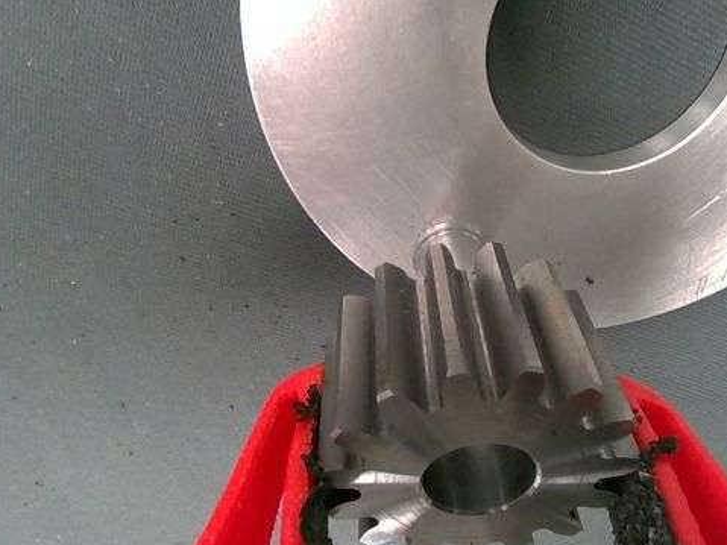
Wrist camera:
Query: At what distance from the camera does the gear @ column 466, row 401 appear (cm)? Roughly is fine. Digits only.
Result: 7
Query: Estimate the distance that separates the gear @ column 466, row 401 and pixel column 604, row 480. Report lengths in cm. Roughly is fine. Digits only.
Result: 3
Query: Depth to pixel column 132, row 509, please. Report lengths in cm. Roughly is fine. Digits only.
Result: 19
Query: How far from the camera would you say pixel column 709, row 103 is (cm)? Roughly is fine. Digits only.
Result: 11
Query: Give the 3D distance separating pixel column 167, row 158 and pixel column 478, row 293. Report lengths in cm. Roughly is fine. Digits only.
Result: 8
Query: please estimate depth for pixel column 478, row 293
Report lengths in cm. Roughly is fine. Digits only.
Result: 8
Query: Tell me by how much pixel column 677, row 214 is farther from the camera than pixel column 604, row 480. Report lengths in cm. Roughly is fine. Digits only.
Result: 4
